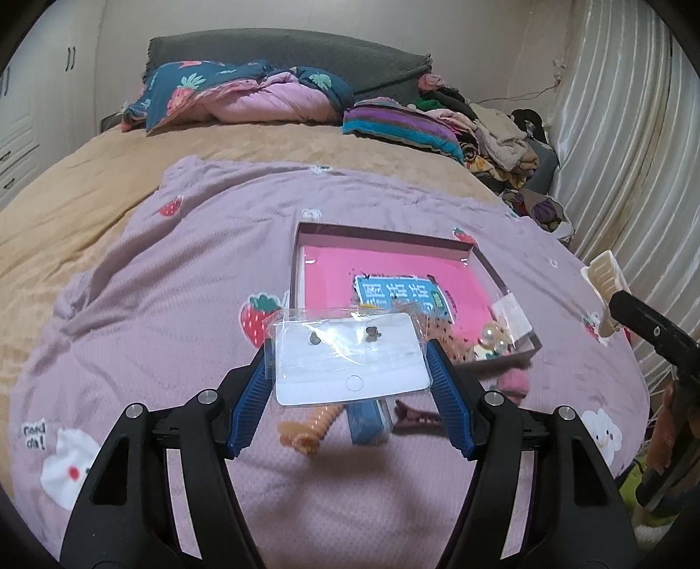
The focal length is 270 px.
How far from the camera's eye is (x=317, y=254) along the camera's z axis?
1.247 feet

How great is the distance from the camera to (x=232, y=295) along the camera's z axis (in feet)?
0.932

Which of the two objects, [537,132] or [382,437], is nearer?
[382,437]

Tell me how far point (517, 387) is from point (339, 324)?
9.42 inches

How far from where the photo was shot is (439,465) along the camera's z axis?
18.9cm

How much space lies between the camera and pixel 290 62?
1.395 meters

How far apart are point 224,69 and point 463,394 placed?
4.534 feet

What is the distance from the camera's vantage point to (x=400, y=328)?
0.394 feet

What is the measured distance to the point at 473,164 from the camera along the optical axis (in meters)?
1.517

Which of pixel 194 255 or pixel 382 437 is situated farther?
pixel 194 255

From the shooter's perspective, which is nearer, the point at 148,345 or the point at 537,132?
the point at 148,345

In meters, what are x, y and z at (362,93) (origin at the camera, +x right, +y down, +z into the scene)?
(0.091, -1.340, 1.616)

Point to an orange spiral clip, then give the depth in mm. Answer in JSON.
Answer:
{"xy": [310, 427], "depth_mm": 189}

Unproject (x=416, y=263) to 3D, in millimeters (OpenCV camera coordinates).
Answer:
(105, -24, 413)

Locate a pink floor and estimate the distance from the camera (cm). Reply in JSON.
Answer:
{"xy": [393, 263], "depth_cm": 40.1}

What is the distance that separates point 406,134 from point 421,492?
1.236 m

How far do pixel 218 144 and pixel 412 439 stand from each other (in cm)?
91.5

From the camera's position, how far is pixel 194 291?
0.273m

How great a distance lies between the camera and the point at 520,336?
0.300 meters

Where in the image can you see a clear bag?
(350, 360)
